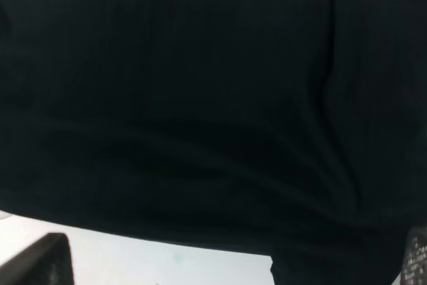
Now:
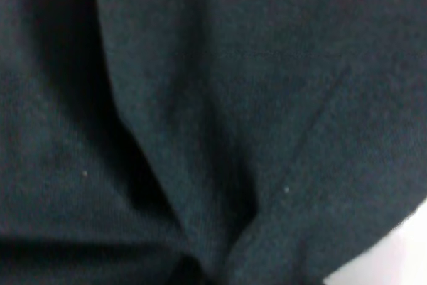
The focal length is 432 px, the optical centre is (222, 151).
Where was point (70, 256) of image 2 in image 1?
on the gripper
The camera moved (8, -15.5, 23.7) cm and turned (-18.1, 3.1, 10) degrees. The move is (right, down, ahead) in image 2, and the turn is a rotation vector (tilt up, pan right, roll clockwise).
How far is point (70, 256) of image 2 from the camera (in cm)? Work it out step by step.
Match in image 1: it moves with the camera, so can't triangulate
Depth by eye ≈ 10.5 cm
